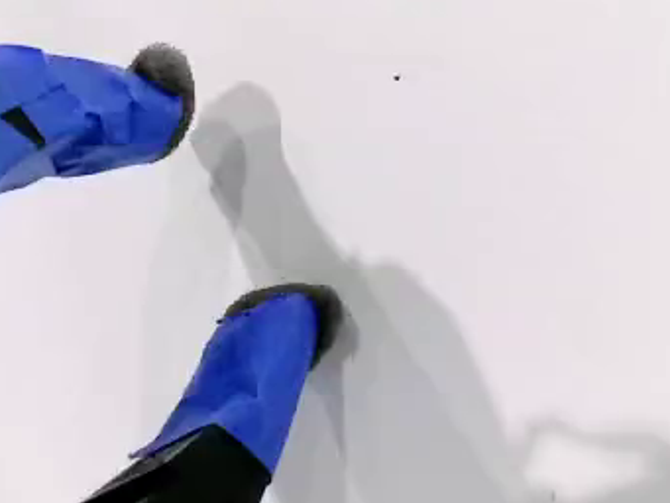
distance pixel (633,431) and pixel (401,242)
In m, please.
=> Roughly 0.044 metres.
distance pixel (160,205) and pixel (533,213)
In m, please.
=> Roughly 0.078 metres.
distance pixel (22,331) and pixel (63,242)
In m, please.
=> Roughly 0.027 metres.
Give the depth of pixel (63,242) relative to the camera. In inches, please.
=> Roughly 7.6 inches.
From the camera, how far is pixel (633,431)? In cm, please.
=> Roughly 12.0 centimetres.
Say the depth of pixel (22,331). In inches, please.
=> Roughly 8.1 inches.
